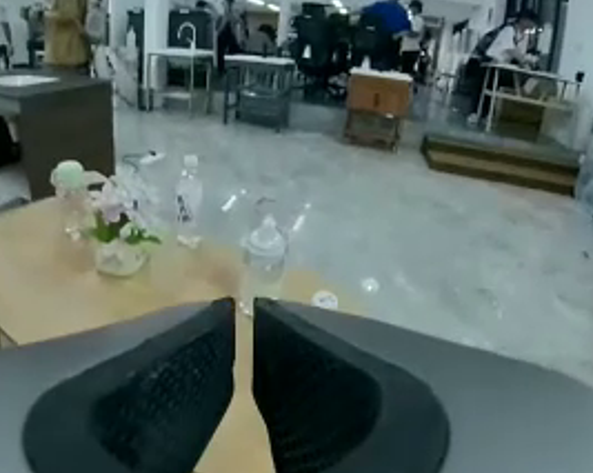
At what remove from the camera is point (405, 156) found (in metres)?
3.177

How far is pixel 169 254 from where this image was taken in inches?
31.05

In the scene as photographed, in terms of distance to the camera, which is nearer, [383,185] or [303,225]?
[303,225]

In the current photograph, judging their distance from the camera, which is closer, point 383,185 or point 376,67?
point 383,185

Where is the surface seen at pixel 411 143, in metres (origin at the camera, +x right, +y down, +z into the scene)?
(1.290, -0.971, 3.554)

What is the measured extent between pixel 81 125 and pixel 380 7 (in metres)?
3.734

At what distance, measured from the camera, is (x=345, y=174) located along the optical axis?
2634 millimetres

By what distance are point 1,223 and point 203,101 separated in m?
3.664

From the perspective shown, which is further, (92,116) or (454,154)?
(454,154)

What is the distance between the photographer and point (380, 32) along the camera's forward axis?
10.920 feet

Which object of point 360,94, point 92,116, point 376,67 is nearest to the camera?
point 92,116

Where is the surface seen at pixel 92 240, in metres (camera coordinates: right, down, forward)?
(-0.507, 0.033, 0.766)

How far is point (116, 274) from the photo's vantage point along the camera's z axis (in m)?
0.677

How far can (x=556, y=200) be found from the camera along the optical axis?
260.5cm

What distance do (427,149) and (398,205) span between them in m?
1.210

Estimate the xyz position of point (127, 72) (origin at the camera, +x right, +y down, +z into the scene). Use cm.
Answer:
(-212.7, -199.6, 352.4)

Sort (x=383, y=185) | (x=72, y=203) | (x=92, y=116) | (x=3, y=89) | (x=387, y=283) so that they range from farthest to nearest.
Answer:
(x=383, y=185) > (x=387, y=283) > (x=92, y=116) > (x=3, y=89) > (x=72, y=203)

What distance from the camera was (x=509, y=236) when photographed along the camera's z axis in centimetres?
202.9

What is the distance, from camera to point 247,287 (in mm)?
626

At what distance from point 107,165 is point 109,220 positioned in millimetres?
906

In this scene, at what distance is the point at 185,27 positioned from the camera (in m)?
3.365

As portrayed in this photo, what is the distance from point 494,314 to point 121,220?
1499 mm

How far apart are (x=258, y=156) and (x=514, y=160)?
245.7 cm
